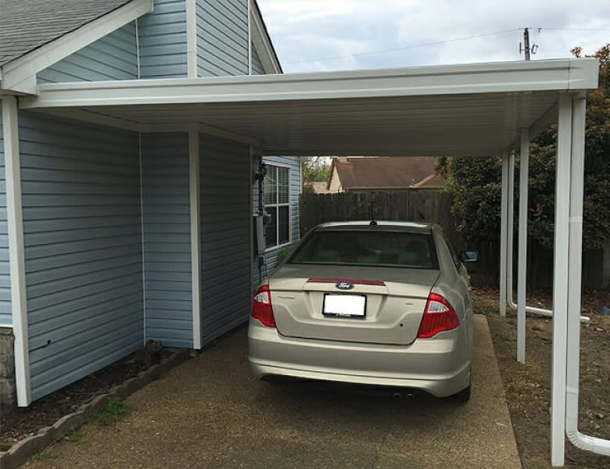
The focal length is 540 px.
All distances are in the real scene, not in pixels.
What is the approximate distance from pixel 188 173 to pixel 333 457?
329 centimetres

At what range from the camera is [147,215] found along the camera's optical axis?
229 inches

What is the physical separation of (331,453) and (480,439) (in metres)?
1.11

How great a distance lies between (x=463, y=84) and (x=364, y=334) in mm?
1789

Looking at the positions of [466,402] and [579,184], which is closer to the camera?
[579,184]

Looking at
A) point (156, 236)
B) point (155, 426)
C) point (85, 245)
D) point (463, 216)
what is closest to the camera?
point (155, 426)

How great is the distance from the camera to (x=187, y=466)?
3.56 m

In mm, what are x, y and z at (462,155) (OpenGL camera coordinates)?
(2524, 1259, -8641)

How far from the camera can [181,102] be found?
157 inches

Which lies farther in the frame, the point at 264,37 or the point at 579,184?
the point at 264,37

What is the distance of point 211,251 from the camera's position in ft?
20.2

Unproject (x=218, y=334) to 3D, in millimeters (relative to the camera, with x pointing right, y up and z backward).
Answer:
(-1023, -1190, -6387)

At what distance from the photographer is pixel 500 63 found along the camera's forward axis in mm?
3328

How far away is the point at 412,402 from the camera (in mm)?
4578

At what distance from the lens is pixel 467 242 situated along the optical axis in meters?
11.4

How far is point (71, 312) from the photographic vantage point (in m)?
4.72

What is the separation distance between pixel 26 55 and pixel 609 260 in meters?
10.3

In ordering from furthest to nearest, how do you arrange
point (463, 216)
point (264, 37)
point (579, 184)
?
point (463, 216) → point (264, 37) → point (579, 184)

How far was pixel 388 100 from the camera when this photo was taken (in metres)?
3.77

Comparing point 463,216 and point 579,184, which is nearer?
point 579,184

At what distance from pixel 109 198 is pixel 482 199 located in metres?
7.51

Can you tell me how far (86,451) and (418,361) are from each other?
7.82 feet

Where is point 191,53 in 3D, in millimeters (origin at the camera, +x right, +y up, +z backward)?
(-1264, 2011, -5992)
